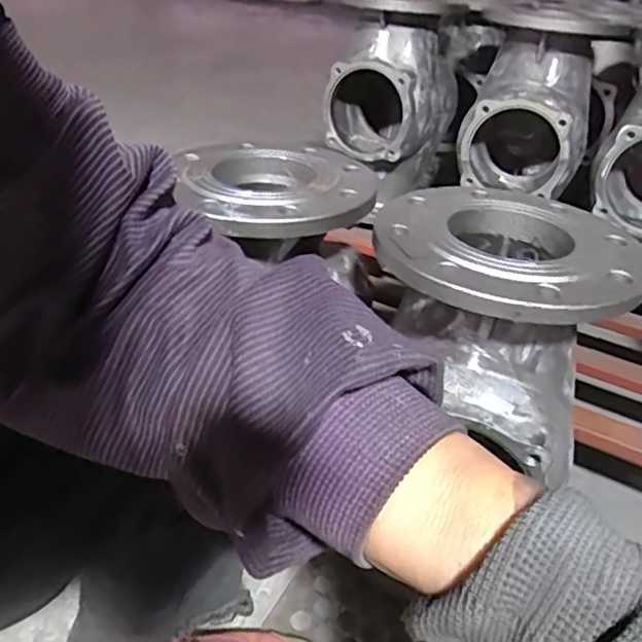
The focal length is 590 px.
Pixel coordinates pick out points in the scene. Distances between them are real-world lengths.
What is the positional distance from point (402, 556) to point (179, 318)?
0.098 m

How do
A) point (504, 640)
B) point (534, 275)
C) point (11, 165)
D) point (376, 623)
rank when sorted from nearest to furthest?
point (504, 640), point (11, 165), point (534, 275), point (376, 623)

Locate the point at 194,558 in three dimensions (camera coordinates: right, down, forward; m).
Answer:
(-0.072, 0.135, 0.338)

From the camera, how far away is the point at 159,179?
0.750 ft

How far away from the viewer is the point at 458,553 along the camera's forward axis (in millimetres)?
146

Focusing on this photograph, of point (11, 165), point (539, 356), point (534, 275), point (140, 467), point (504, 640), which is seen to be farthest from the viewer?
point (539, 356)

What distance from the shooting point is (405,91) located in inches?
38.18

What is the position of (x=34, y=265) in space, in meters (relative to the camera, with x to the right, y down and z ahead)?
(-0.091, -0.018, 0.189)

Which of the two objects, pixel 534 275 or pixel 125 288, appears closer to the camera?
pixel 125 288

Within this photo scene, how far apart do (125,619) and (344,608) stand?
27.0cm

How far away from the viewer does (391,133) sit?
118.6 cm

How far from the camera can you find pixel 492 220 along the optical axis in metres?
0.527

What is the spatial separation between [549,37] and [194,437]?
91.0cm

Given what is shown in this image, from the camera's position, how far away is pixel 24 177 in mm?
185

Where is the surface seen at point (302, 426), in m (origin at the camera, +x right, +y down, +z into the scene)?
(-0.005, 0.028, 0.155)

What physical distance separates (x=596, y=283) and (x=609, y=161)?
562 millimetres

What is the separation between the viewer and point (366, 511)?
15.9 centimetres

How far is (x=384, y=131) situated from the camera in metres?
1.197

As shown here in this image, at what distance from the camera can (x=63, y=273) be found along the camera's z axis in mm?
195

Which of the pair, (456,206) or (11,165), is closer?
(11,165)

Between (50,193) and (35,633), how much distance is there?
20.60 inches

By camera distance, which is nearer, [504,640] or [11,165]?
[504,640]

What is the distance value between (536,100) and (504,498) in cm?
89.5
